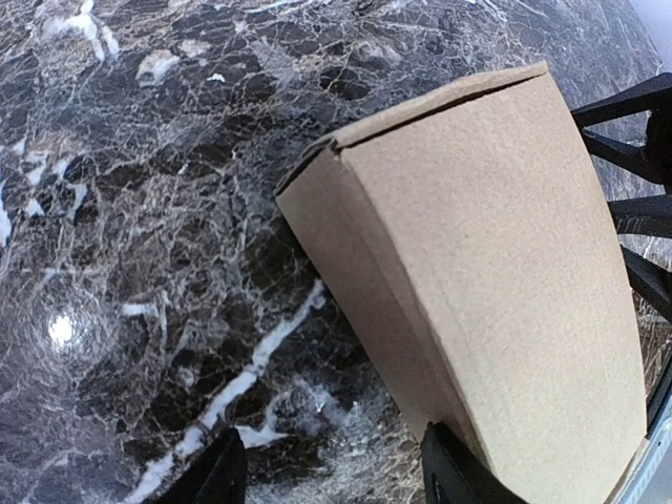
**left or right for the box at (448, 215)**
right

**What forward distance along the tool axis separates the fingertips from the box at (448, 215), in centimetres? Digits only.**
0.8

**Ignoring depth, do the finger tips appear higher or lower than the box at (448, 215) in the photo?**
lower

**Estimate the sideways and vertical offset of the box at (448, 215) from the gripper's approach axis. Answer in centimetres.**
2.3 right / 6.4 up

